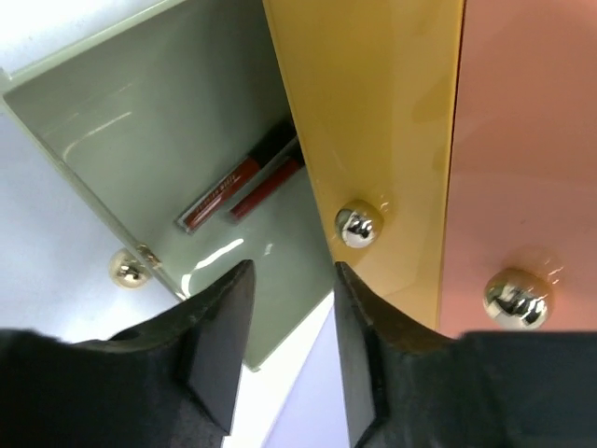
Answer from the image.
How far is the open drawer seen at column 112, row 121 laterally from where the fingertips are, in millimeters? 105 mm to the left.
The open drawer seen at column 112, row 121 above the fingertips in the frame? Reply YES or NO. YES.
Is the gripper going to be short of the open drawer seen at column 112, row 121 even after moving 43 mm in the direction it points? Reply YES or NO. YES.
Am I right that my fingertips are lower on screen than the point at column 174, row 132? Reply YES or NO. YES.
